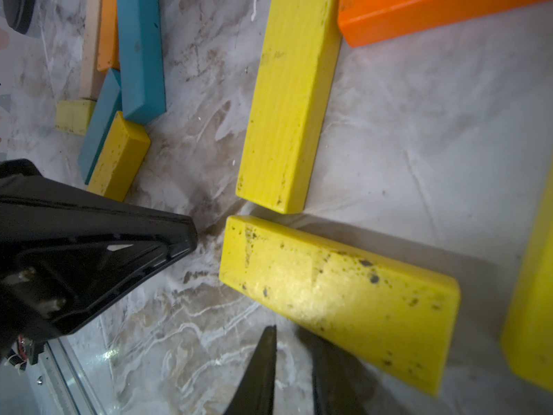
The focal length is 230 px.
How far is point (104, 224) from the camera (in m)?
0.103
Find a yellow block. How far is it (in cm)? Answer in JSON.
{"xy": [381, 306], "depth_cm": 6.8}
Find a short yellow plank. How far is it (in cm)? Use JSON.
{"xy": [128, 141], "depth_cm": 15.8}
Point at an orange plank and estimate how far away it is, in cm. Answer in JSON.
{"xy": [372, 20], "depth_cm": 7.5}
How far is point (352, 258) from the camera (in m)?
0.073
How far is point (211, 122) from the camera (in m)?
0.134
